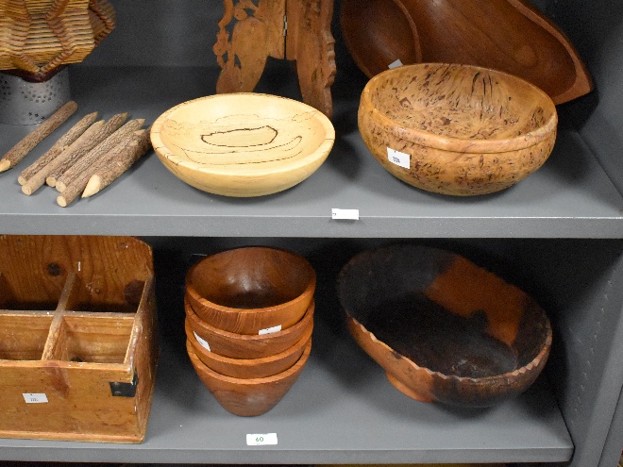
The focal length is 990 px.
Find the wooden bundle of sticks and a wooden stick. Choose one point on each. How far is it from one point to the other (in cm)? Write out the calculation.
Wooden bundle of sticks: pixel (79, 154), depth ~ 127.9 cm
Wooden stick: pixel (95, 155), depth ~ 127.2 cm
Offset in the image plane ~ 2.2 cm
Depth offset = 127.9 - 127.2 = 0.7 cm
Straight-line distance = sqrt(offset in the image plane**2 + depth offset**2) = sqrt(2.2**2 + 0.7**2) = 2.3 cm
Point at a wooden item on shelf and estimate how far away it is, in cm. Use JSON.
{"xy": [452, 11], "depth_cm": 141.6}
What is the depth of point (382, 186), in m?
1.242
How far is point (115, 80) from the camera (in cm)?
148.6
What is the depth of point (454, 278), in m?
1.571
